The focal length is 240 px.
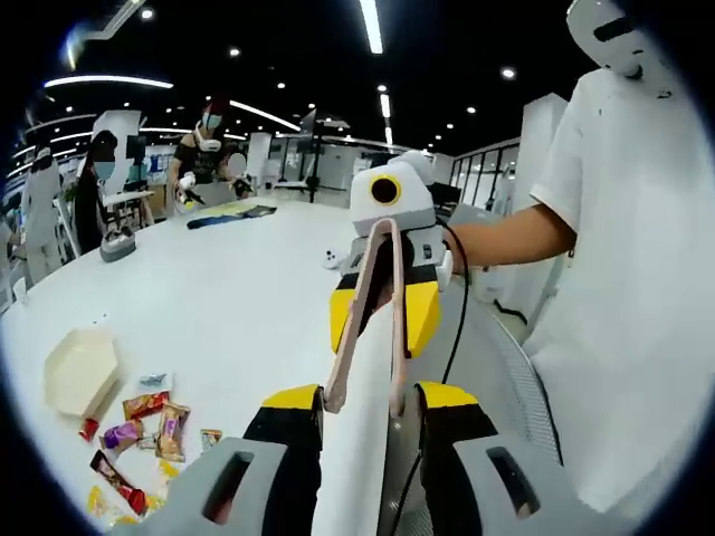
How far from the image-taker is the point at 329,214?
1.47 meters

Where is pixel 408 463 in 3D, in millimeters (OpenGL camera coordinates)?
(54, -232, -219)

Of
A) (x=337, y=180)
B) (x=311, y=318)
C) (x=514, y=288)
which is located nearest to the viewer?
(x=311, y=318)

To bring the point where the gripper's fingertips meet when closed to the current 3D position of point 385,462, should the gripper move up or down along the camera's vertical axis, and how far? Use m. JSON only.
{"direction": "down", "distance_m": 0.179}

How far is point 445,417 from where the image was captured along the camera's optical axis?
71mm

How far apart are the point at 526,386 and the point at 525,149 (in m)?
3.12

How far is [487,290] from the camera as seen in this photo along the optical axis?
254.7cm

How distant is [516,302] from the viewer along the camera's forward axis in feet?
6.90

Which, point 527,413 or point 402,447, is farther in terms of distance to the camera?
point 402,447

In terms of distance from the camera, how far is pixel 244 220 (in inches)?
41.74

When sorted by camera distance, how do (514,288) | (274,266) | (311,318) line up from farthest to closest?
(514,288)
(274,266)
(311,318)

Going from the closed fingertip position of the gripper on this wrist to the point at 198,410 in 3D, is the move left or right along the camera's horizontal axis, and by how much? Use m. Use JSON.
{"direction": "left", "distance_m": 0.215}

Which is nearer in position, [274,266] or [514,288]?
[274,266]

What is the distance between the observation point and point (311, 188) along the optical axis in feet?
6.68

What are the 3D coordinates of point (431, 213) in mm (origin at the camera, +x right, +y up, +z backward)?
(60, 54, -200)

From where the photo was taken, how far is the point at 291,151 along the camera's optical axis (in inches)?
204.21

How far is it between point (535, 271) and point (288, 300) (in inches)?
88.41

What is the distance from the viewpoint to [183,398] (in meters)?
0.22

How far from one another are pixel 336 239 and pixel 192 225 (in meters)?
0.70

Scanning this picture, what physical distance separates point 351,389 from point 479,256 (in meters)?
0.27

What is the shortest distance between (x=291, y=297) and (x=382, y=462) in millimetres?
396

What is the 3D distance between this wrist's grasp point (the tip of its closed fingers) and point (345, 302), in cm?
4.5

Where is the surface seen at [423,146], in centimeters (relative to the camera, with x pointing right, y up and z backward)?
(154.1, 331.8, -537.1)

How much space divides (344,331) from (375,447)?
213 mm

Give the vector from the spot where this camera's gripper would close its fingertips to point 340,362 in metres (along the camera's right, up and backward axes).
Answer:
(-0.010, 0.007, 0.012)

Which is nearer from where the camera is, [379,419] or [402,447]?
[402,447]

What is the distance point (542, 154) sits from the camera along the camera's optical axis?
172.8 cm
